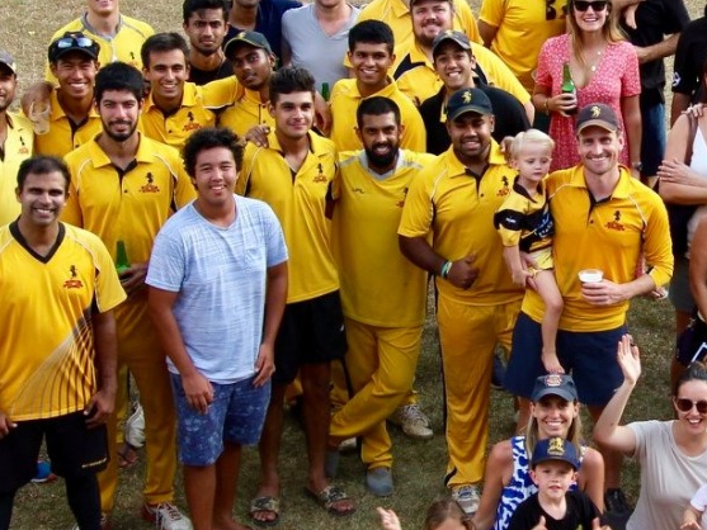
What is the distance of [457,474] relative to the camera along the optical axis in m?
8.78

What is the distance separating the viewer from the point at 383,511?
7.11m

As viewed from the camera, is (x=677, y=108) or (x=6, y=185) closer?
(x=6, y=185)

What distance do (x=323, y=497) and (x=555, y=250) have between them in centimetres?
166

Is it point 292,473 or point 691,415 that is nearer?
point 691,415

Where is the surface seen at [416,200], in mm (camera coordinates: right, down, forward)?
(301, -303, 8453)

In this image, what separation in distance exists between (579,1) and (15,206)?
3.10m

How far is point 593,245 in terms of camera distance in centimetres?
816

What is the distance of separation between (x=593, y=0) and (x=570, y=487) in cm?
318

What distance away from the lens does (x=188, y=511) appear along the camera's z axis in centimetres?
857

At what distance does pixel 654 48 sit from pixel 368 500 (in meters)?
3.22

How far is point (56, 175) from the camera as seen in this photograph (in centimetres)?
745

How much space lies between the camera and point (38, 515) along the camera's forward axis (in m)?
8.68

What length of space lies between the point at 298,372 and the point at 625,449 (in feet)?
6.71

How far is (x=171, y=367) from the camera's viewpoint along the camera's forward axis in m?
8.14

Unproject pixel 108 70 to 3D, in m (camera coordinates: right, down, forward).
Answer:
(-1.08, -0.87, 8.14)

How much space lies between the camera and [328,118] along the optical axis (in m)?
9.24

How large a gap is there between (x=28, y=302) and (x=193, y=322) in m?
0.78

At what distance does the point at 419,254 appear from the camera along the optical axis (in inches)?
336

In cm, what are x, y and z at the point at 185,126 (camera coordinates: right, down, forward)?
(-82, -69, 897)
